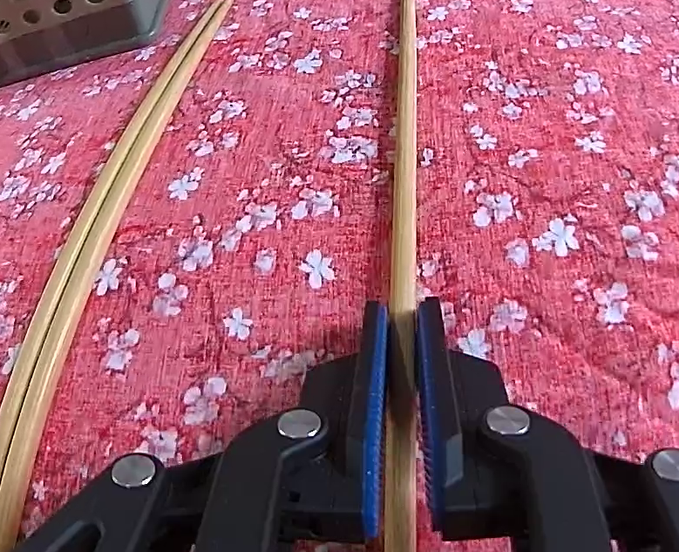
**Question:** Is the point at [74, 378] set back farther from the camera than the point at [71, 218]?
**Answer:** No.

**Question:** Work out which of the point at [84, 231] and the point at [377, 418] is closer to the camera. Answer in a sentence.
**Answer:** Looking at the point at [84, 231] and the point at [377, 418], what sits nearer the lens is the point at [377, 418].

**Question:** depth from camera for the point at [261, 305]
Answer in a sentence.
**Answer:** From the look of it, the point at [261, 305] is 14.3 centimeters from the camera.

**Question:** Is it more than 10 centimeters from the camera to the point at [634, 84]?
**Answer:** Yes.

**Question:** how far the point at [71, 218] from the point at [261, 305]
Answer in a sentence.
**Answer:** The distance from the point at [71, 218] to the point at [261, 305] is 8.0 centimeters.

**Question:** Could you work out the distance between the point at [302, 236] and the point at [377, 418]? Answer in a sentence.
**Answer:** The distance from the point at [302, 236] to the point at [377, 418] is 7.5 centimeters.

